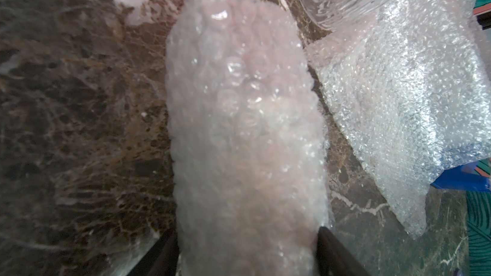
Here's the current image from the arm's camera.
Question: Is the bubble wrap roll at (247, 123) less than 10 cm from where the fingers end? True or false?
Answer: true

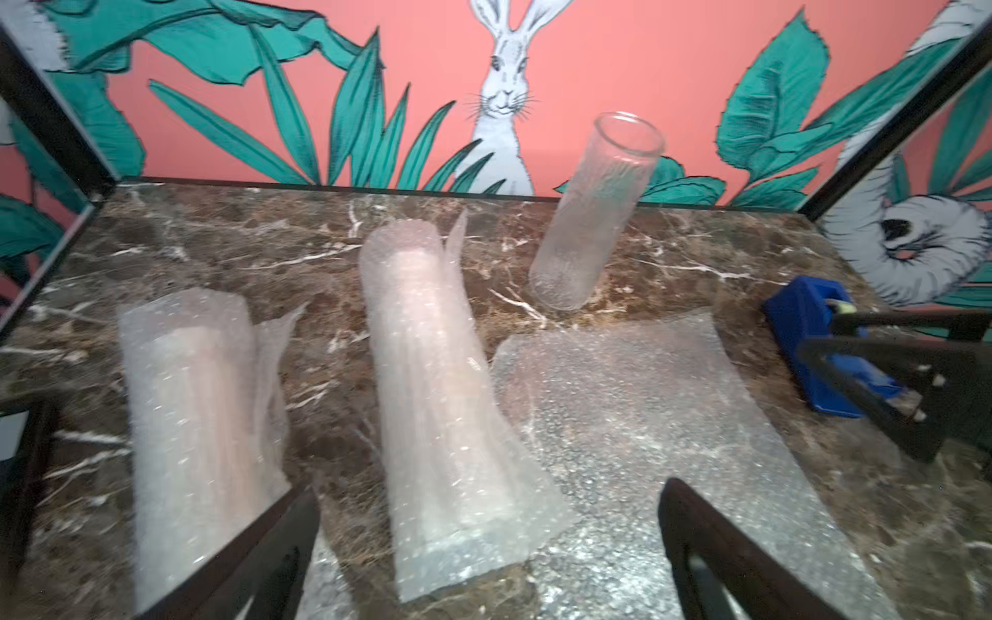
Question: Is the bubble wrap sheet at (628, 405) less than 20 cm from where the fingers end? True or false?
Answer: false

